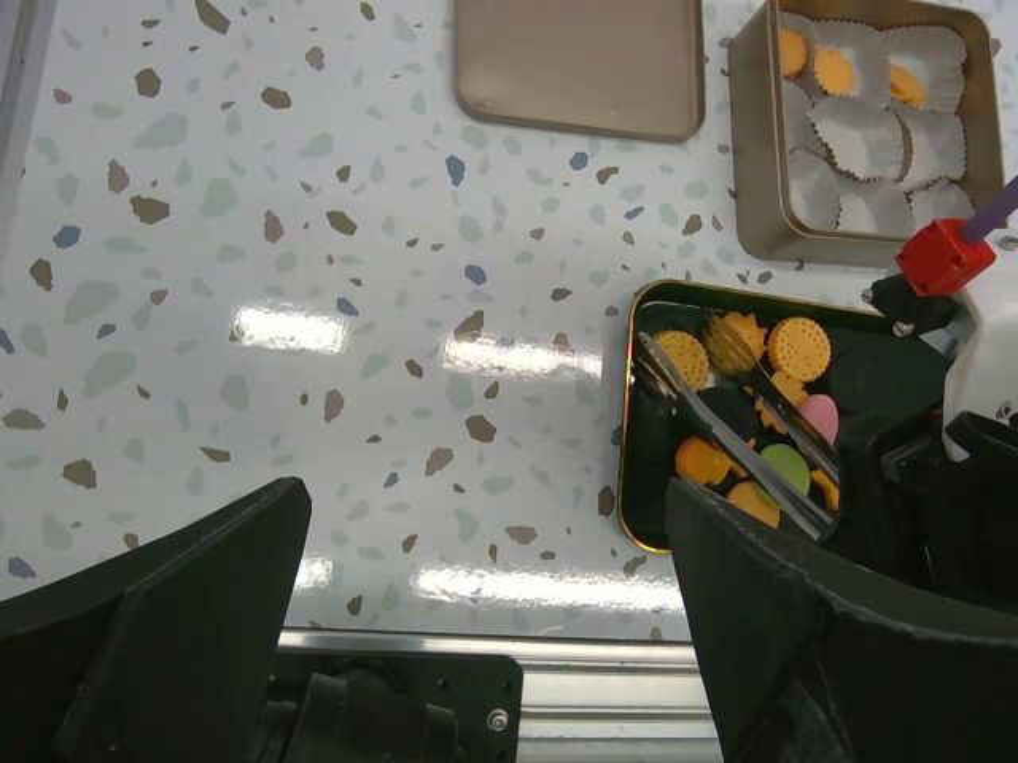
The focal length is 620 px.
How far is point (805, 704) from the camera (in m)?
0.079
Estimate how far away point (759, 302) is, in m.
0.440
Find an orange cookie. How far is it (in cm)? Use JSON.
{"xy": [800, 345], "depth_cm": 44.4}
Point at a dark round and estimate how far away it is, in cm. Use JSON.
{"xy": [734, 406], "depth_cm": 42.0}
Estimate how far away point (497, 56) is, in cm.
43.3
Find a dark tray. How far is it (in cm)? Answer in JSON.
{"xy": [910, 369], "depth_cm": 47.7}
